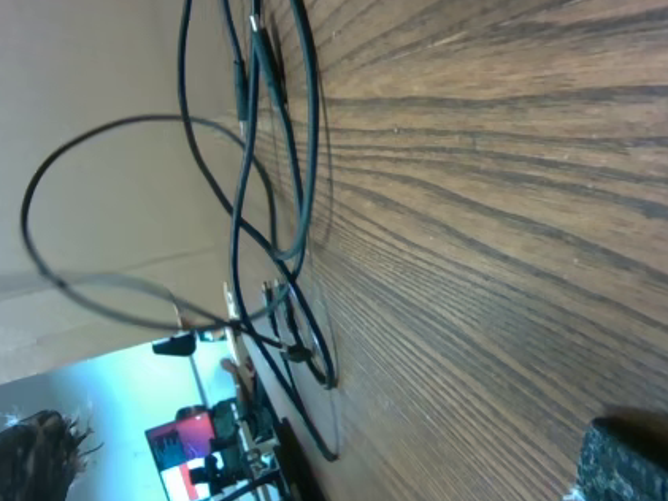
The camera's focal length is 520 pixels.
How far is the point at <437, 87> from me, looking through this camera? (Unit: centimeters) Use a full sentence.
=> The point at <437, 87> appears at a camera distance of 11.8 cm.
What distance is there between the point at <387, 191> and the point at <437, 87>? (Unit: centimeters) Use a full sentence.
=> The estimated distance from the point at <437, 87> to the point at <387, 191> is 4.6 cm.
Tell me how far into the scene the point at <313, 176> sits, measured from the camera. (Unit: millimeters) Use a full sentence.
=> Relative to the camera, the point at <313, 176> sits at a depth of 221 mm.
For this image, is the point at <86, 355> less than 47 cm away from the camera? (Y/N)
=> N
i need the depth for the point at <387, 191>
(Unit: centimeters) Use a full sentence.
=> Seen from the camera, the point at <387, 191> lies at a depth of 15.9 cm.
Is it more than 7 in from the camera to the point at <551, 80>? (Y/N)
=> N
